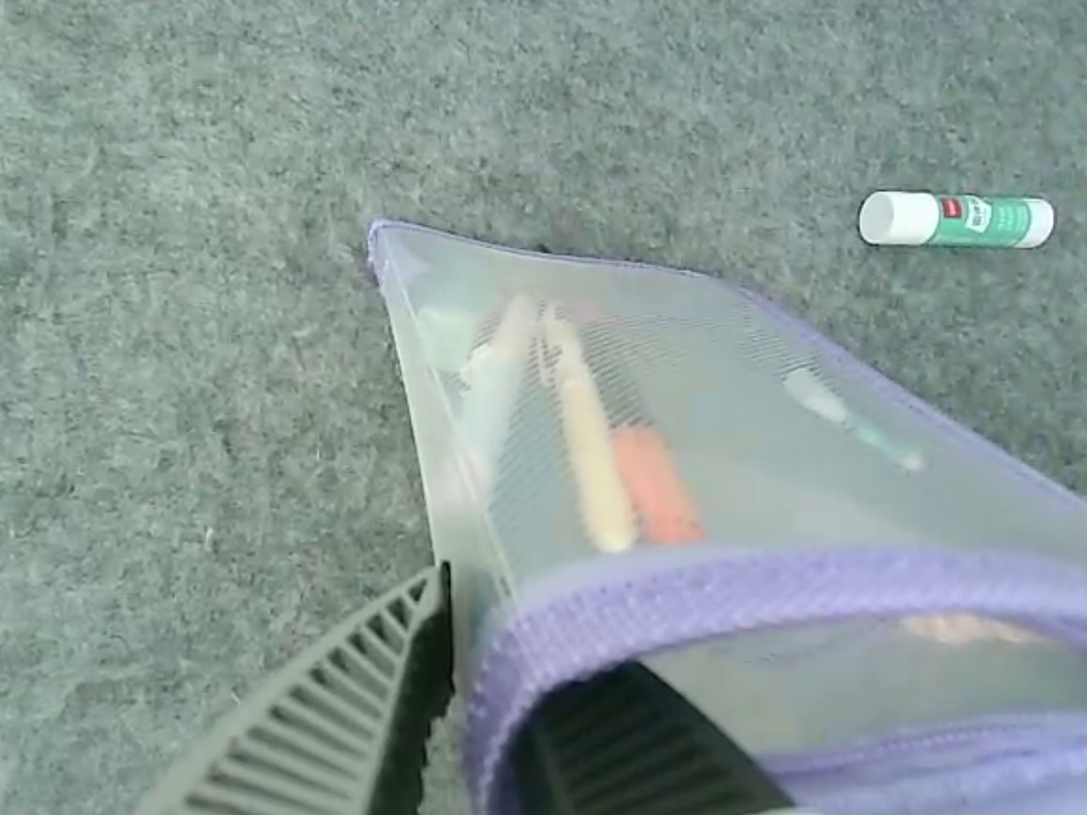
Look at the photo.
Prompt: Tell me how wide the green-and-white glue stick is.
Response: 1.9 centimetres

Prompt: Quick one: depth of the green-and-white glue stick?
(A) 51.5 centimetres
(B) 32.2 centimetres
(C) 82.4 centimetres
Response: B

